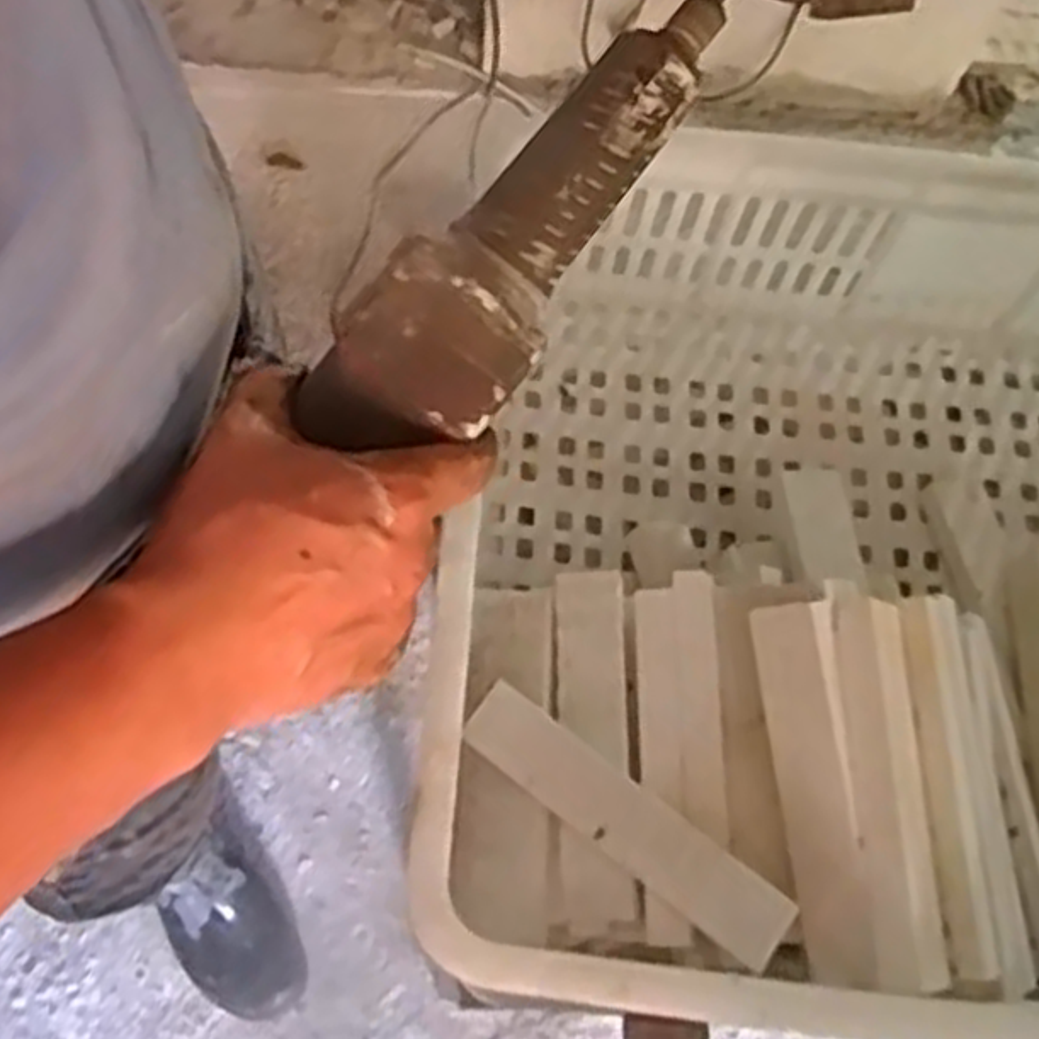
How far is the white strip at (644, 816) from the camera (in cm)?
47.7
